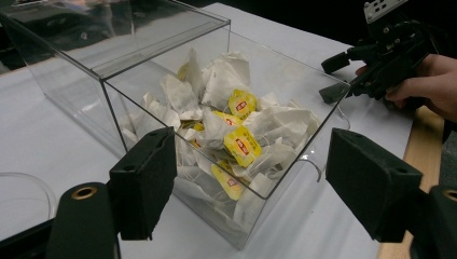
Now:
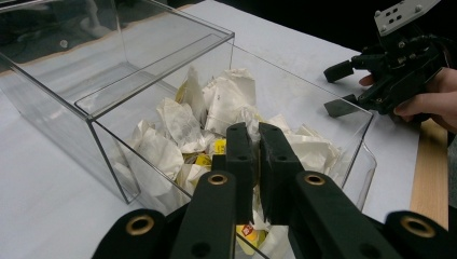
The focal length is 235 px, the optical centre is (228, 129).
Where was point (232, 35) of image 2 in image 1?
[228, 22]
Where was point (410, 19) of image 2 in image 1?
[393, 7]
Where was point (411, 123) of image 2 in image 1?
[404, 109]
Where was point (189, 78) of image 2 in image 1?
[189, 59]
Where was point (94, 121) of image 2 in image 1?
[105, 81]
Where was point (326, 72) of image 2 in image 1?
[323, 64]
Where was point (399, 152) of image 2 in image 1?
[391, 135]
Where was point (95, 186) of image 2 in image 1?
[106, 154]
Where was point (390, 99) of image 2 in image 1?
[379, 83]
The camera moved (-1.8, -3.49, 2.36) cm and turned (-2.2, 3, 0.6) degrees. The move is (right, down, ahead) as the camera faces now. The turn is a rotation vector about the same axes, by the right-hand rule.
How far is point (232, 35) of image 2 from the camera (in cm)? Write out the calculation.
Same point in image 1: (228, 22)
Lens distortion: small
With the camera's turn undone = (228, 22) rotated by (2.2, -3, -0.6) degrees = (214, 11)
Parallax in y = 11 - 35 = -24 px
Pixels from centre = 11 - 129 = -118 px
Depth = (focal length * move down - pixels from centre * move ahead) / parallax = (235 * (-3.49) - (-118) * 2.36) / (-24) = (-820.15 - (-278.48)) / (-24) = -541.67 / (-24) = 22.6 cm
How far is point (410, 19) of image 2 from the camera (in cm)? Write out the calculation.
Same point in image 1: (393, 7)
Lens distortion: small
With the camera's turn undone = (393, 7) rotated by (2.2, -3, -0.6) degrees = (377, -2)
Parallax in x = 377 - 410 = -33 px
Pixels from centre = 377 - 228 = 149 px
Depth = (focal length * move right - pixels from centre * move ahead) / parallax = (235 * (-1.8) - 149 * 2.36) / (-33) = (-423 - 351.64) / (-33) = -774.64 / (-33) = 23.5 cm
